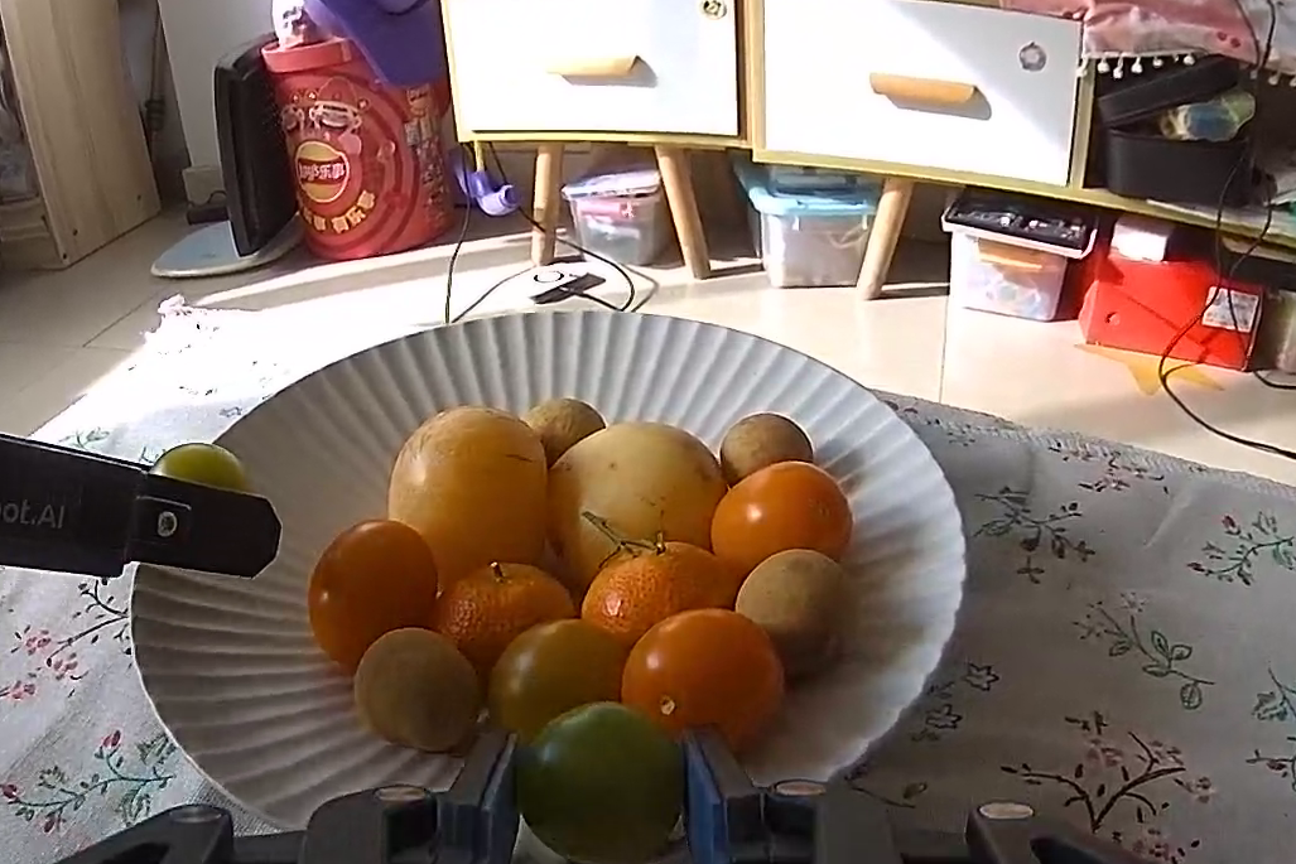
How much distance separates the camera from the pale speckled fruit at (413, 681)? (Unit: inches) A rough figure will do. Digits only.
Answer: 7
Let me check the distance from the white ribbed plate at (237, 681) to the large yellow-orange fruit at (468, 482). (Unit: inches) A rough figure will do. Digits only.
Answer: 3
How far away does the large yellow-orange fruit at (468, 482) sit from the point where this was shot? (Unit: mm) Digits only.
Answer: 226
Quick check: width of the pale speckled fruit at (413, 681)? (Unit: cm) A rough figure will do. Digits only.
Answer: 3
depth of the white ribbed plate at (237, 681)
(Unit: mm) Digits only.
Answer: 201
